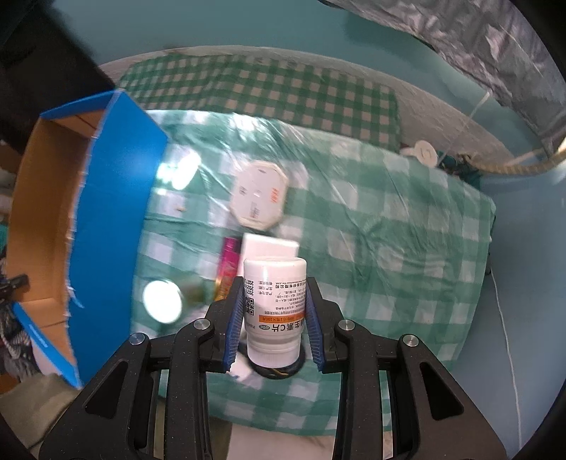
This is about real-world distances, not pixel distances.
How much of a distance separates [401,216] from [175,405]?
0.260 m

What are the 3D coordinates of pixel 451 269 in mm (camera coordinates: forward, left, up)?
(212, -233, -53)

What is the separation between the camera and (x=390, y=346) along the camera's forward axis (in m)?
0.066

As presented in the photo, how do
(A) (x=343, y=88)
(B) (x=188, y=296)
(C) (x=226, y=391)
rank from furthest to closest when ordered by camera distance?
(A) (x=343, y=88) > (C) (x=226, y=391) > (B) (x=188, y=296)

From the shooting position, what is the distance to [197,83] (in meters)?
0.619

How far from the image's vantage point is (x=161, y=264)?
228 millimetres

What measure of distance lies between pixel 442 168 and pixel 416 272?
95.3 centimetres

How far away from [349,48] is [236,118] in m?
0.572

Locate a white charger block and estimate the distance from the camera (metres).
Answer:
[269, 246], 0.200 metres

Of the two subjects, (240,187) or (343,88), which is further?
(343,88)

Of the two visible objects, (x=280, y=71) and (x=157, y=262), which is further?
(x=280, y=71)

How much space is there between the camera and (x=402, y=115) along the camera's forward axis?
2.297 feet

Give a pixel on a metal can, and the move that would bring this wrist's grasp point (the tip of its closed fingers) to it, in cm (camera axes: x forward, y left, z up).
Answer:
(163, 301), offset (3.3, 9.6, -2.5)

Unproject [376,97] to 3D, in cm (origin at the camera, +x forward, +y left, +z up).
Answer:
(57.5, -34.2, 43.9)

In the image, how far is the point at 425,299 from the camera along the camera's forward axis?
0.211 m

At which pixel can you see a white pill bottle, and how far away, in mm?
[274, 304], 100 mm

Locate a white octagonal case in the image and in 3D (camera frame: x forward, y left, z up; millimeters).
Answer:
(259, 198), at (211, 14, 30)

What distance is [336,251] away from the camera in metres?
0.223

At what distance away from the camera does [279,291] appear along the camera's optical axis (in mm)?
99

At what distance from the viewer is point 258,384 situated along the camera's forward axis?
0.211 m
